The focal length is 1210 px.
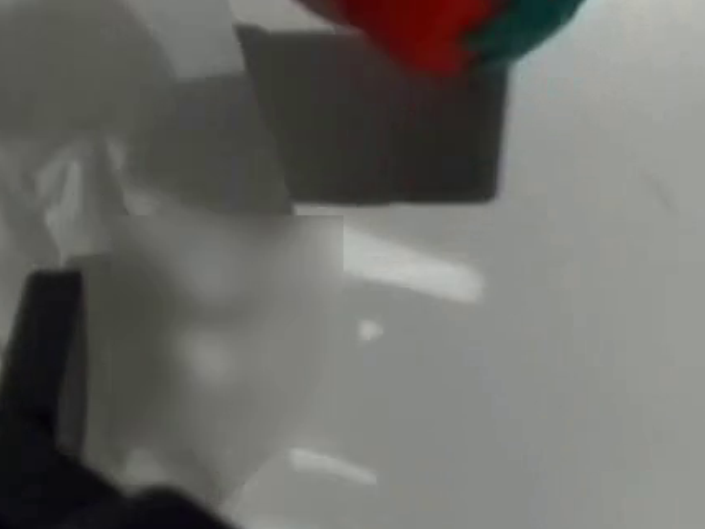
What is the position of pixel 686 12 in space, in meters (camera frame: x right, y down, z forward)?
(0.059, -0.046, 0.224)

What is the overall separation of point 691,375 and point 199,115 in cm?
11.4

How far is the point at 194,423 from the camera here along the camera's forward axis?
0.806 feet

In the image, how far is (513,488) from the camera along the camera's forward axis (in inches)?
10.38

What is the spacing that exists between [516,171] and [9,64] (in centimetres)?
9.6

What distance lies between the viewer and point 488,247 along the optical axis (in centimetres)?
23.9

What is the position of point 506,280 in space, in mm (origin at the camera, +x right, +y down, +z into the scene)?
(29, 3, 242)

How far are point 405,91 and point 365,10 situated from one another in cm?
4.5

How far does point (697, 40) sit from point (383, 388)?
0.293ft

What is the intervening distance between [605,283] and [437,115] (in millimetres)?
50

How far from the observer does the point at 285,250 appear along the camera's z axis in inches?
9.14

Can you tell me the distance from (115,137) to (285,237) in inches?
1.52

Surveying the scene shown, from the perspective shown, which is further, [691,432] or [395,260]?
[691,432]

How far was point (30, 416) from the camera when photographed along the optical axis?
0.401 ft

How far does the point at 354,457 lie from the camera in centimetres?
25.5

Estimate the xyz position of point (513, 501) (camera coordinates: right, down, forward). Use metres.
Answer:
(0.033, 0.049, 0.265)

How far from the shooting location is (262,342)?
0.240 meters

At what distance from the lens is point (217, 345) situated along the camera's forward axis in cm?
23.9

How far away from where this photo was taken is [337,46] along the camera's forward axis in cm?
21.7
